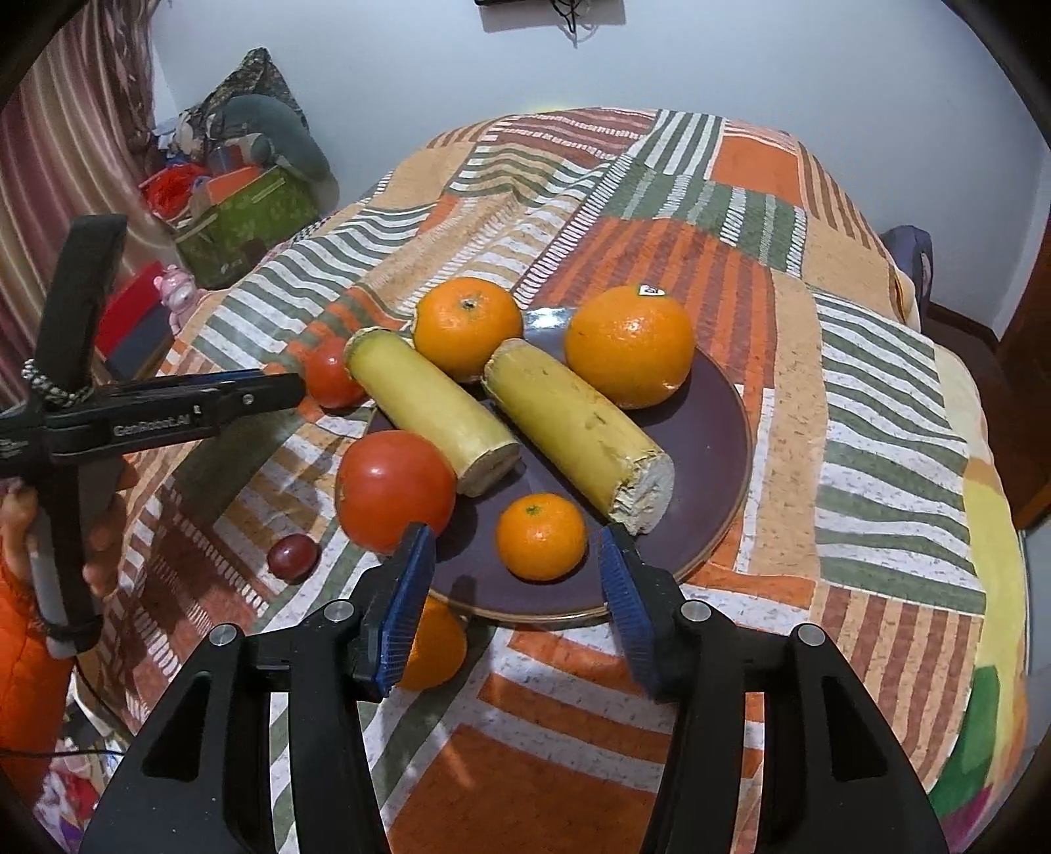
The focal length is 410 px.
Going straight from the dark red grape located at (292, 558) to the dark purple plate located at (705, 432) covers 20.5 cm.
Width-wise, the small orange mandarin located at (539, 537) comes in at 3.4 cm.
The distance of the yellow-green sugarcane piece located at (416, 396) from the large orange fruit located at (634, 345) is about 10.2 cm.
